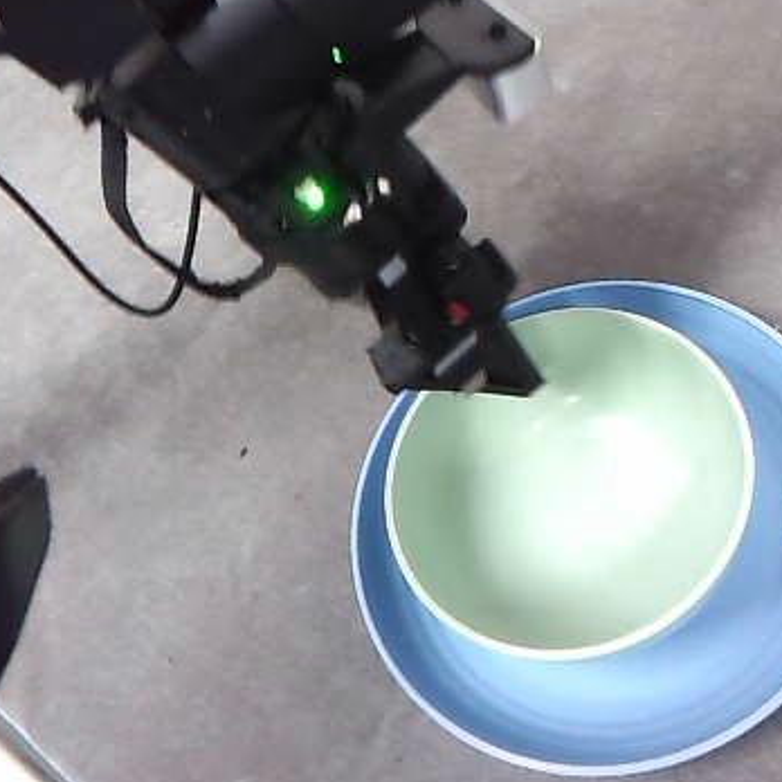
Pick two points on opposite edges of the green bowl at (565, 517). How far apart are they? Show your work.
Physical size ≈ 13.7 cm
Edge pixels: (427, 604), (722, 372)
Apparent size = √((722 - 427)² + (604 - 372)²) = 375 px
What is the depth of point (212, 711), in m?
0.421
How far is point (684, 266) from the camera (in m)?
0.469
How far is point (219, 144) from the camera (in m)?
0.297
